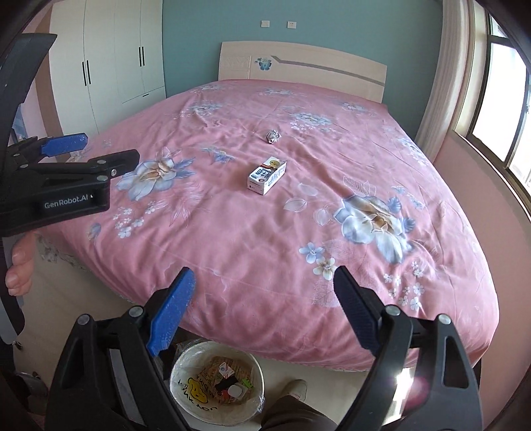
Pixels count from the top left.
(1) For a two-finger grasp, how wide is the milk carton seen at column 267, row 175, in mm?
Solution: Maybe 60 millimeters.
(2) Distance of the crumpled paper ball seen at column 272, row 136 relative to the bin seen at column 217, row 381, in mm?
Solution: The distance is about 888 millimeters.
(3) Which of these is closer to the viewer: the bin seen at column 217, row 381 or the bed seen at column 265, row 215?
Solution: Pretty sure it's the bed.
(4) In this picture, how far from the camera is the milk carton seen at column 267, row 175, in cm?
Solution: That's 48.1 centimeters.
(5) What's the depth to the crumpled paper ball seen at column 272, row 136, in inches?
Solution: Its depth is about 26.2 inches.
